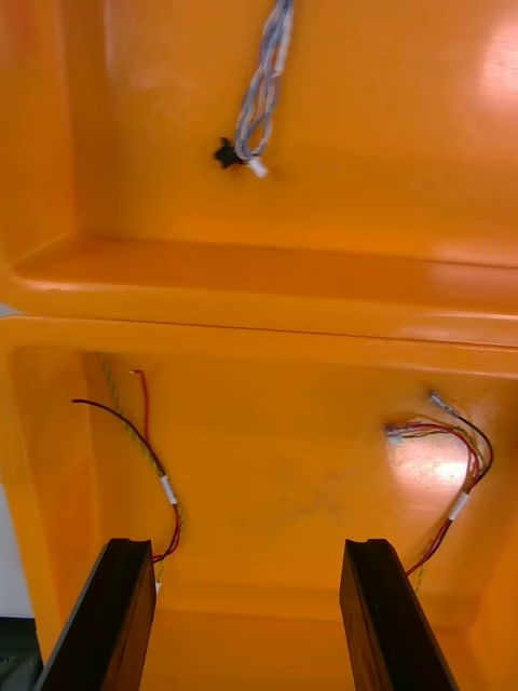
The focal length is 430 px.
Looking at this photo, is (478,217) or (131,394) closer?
(478,217)

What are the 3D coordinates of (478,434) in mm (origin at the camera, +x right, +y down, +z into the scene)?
(146, 57, 270)

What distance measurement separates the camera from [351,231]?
22.0 centimetres

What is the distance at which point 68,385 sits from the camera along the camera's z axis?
241 mm

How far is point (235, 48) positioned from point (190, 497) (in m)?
0.265

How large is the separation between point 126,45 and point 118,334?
12.9cm

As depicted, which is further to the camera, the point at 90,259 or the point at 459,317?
the point at 90,259

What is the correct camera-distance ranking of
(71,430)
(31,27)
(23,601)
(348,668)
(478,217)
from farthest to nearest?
(23,601) → (348,668) → (71,430) → (478,217) → (31,27)

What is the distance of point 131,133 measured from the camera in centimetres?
20.2

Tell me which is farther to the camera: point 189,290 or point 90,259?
point 90,259

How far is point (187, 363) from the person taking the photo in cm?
25.4

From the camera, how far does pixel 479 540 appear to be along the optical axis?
31.3cm

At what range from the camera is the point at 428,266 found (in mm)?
221

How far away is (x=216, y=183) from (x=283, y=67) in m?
0.058

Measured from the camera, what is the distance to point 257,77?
0.189 meters

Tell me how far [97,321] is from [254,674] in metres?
0.306

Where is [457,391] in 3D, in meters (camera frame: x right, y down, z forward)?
(0.126, 0.028, 0.258)

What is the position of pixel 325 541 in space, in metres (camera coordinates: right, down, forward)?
(0.056, 0.146, 0.315)

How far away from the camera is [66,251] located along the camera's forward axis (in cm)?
19.9

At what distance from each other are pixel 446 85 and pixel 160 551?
0.342 meters

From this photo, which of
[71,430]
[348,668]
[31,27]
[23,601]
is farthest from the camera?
[23,601]

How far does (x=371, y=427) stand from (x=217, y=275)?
150mm

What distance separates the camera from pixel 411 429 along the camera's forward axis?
266 mm
